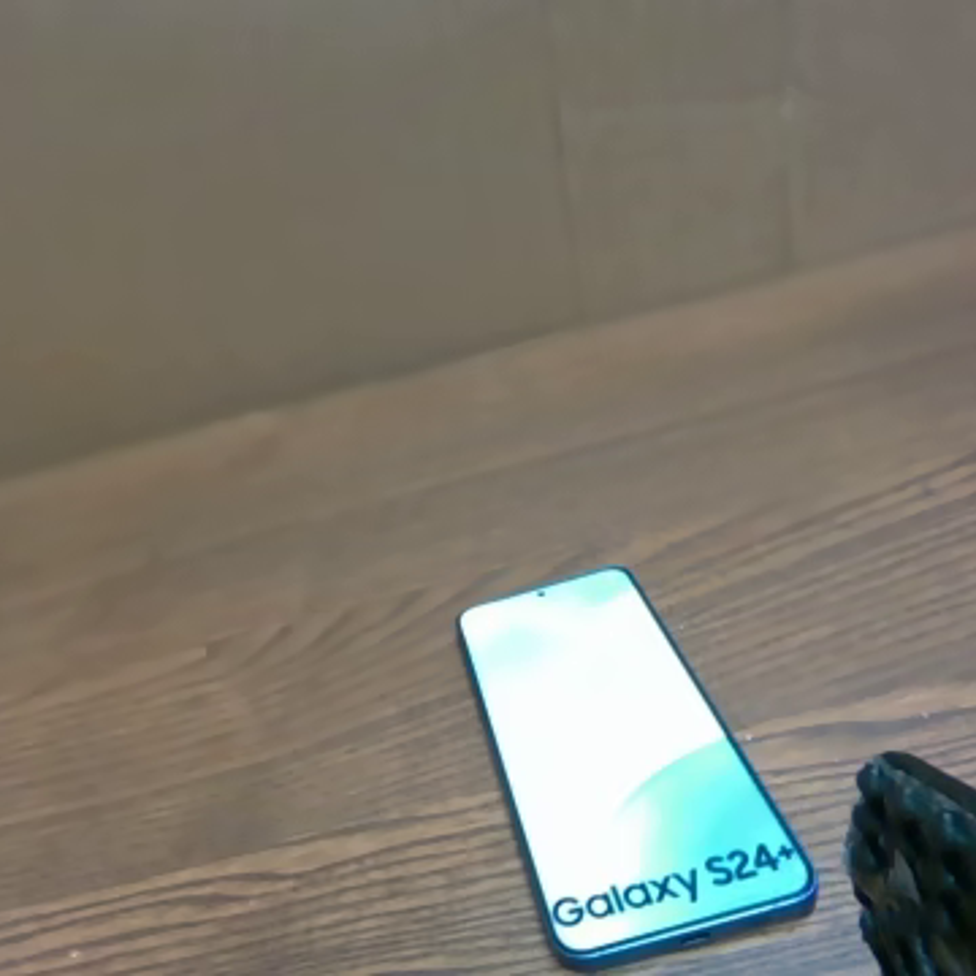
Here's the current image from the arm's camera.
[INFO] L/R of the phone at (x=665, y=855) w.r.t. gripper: right
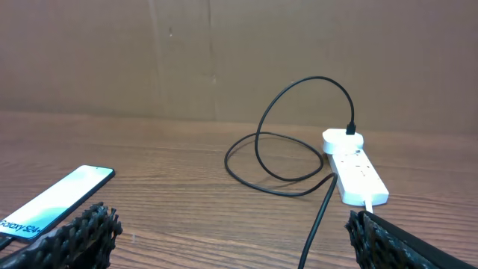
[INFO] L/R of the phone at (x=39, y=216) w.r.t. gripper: left
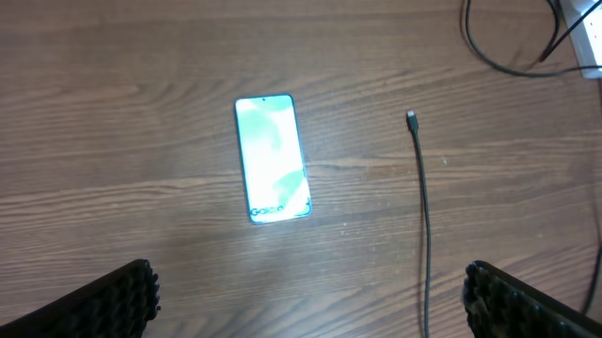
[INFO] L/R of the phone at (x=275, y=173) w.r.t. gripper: left
